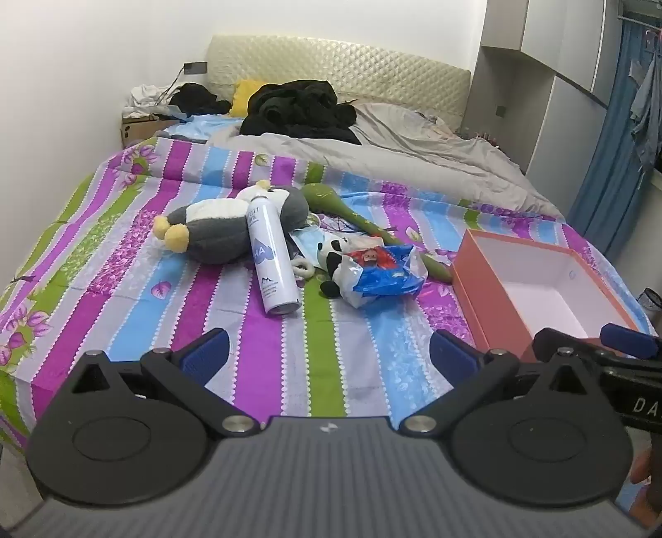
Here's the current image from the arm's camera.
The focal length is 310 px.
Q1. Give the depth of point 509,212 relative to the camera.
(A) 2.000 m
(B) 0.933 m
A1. (B)

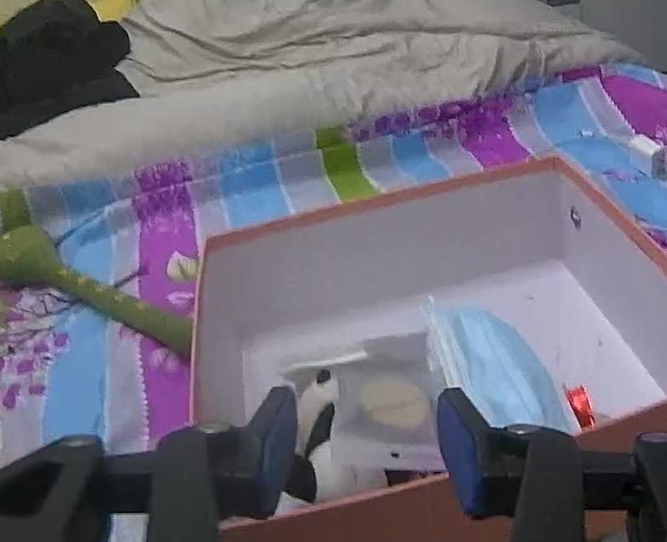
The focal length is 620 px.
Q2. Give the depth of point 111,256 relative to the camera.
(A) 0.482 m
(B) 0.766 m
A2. (B)

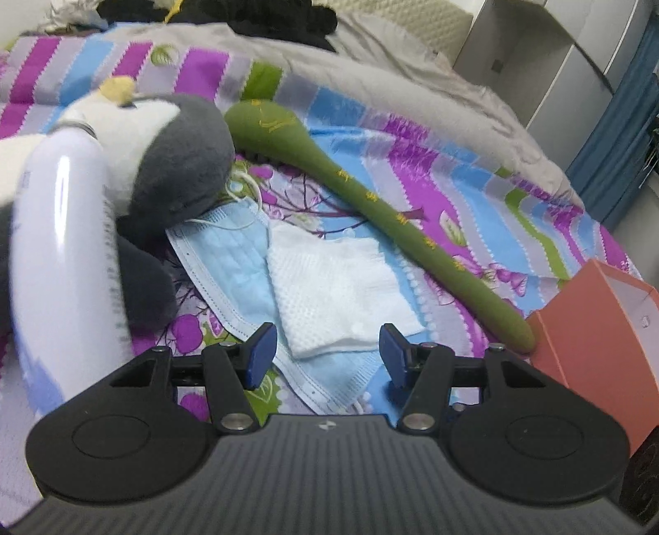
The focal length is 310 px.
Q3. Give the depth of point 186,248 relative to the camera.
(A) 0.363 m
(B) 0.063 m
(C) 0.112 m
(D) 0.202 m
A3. (D)

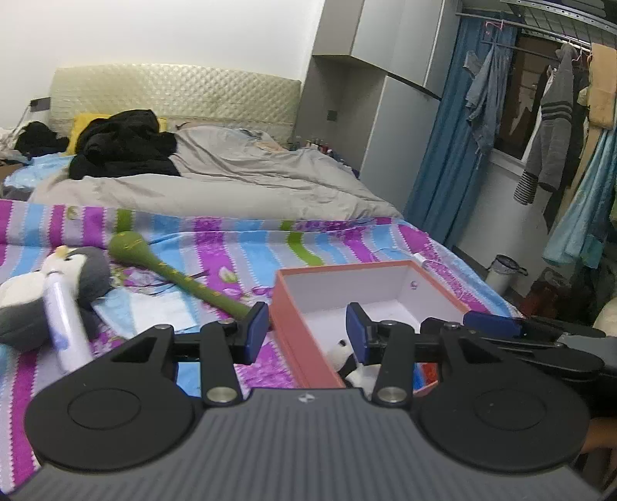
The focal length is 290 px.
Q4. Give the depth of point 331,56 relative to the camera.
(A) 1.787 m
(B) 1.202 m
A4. (A)

